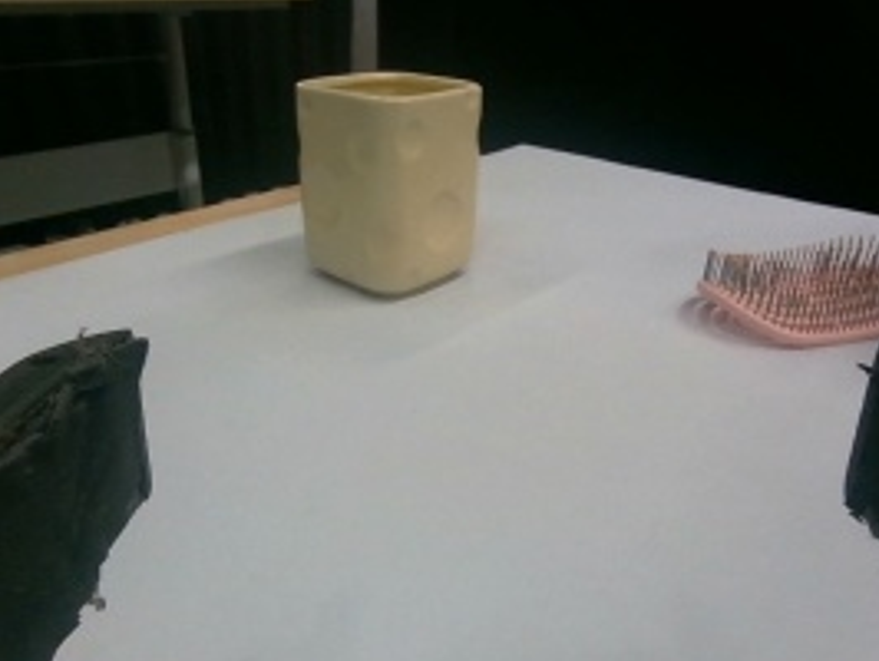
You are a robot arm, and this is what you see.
<question>To make the pink hairbrush's bounding box enclose the cup as well, do you extend it on the right or left side?</question>
<answer>left</answer>
<question>If the robot grabbed at the view's centre and missed the pink hairbrush, on which side of the pink hairbrush did that attempt land, right or left?</question>
<answer>left</answer>
